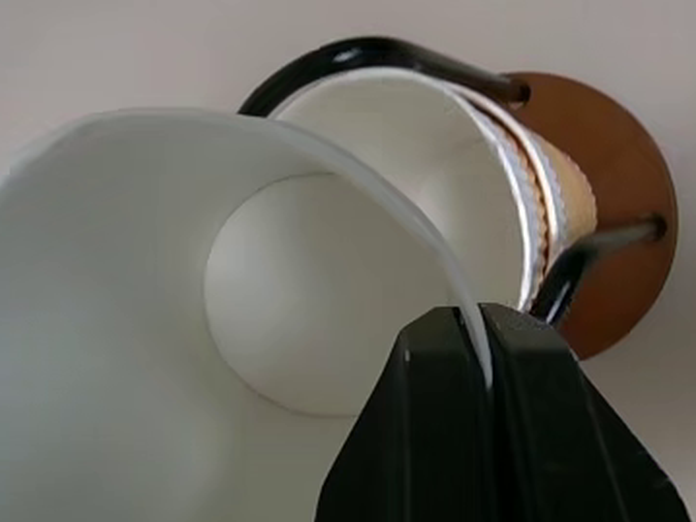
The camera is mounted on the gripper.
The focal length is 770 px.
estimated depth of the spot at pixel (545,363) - 7.4 centimeters
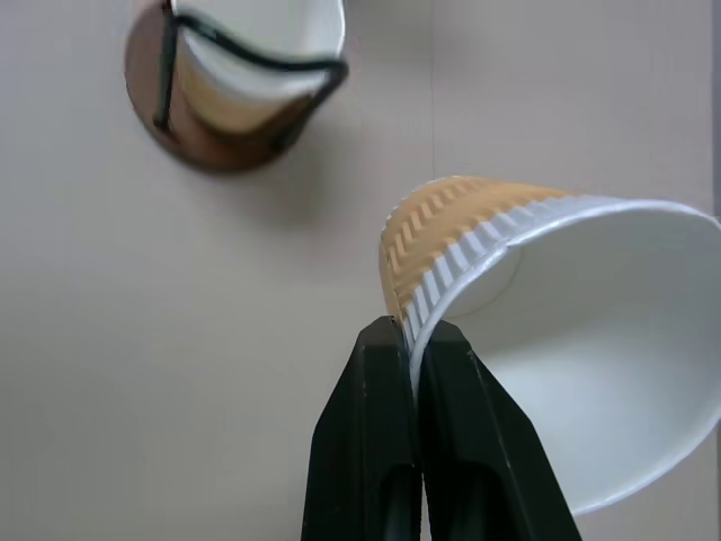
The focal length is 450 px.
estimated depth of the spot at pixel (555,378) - 12.2 centimeters
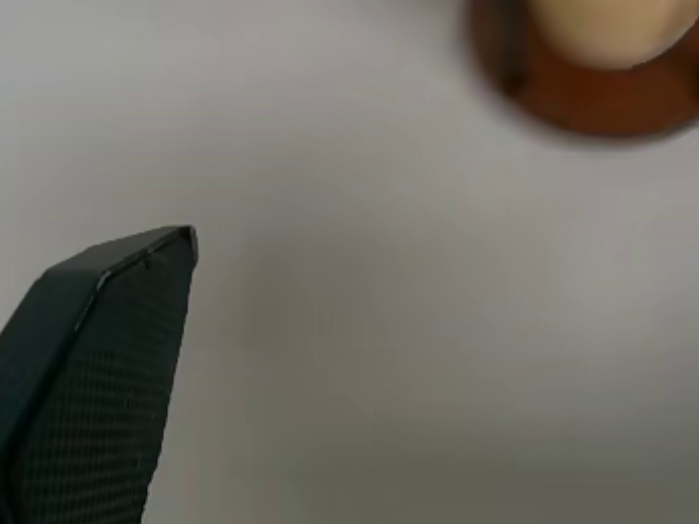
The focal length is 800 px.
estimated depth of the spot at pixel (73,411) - 7.0 centimeters
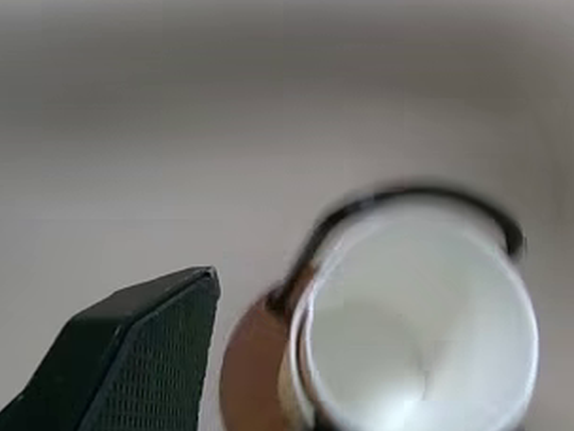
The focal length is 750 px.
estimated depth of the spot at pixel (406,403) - 30.6 centimeters
